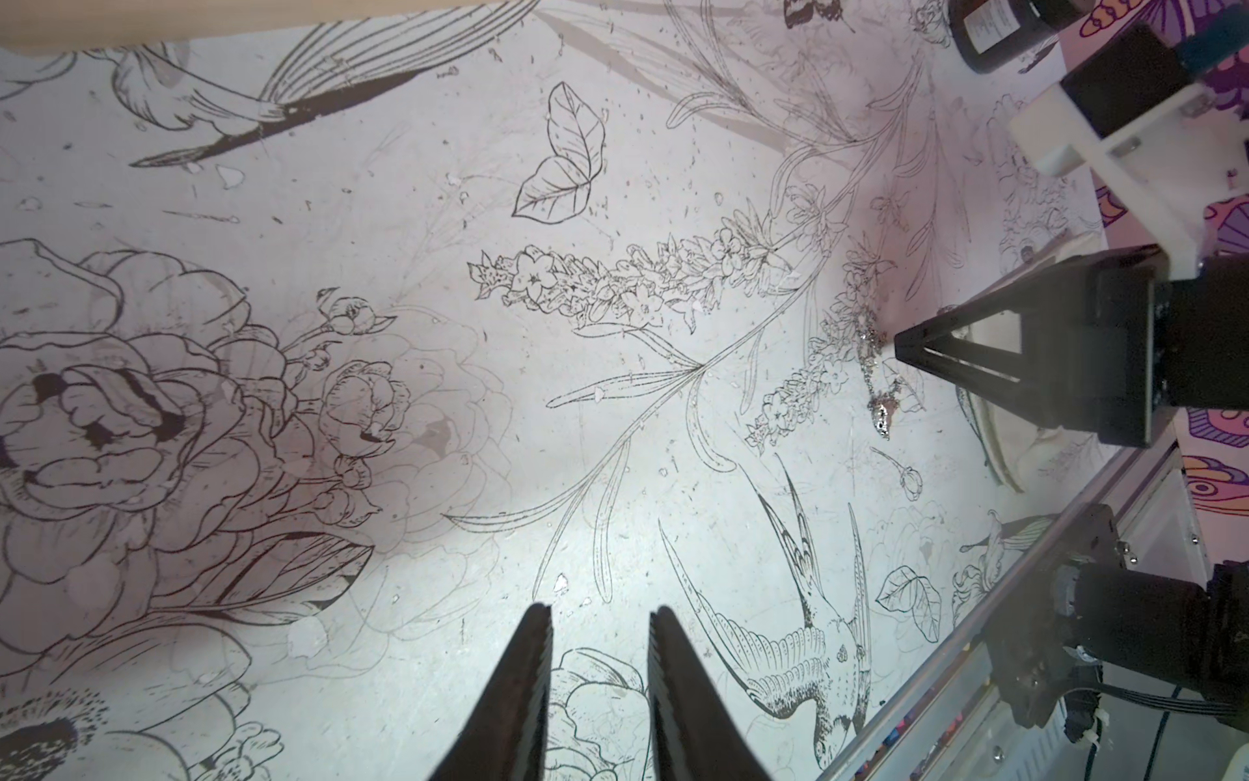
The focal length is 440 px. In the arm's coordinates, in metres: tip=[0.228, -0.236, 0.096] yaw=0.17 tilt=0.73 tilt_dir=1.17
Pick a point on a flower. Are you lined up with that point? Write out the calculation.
Flower: at (366, 399)
Where the gripper would land if lowered straight down: (604, 630)
Gap right in the picture ~ -0.052 m
Gap up in the picture ~ 0.053 m
Picture right, in the arm's axes = (cos(yaw), sin(yaw)) = (cos(0.17), sin(0.17)) = (0.986, 0.169)
Picture up, in the arm's axes = (-sin(yaw), cos(yaw)) = (-0.169, 0.986)
Move = gap right * picture right + gap up * picture up = -0.052 * (0.986, 0.169) + 0.053 * (-0.169, 0.986) = (-0.060, 0.043) m
Goal = tip + move = (0.228, -0.236) + (-0.060, 0.043) = (0.168, -0.193) m
Length of the move = sqrt((-0.060)**2 + 0.043**2) = 0.074 m
Lined up (within 0.02 m)? 0.074 >= 0.02, so no
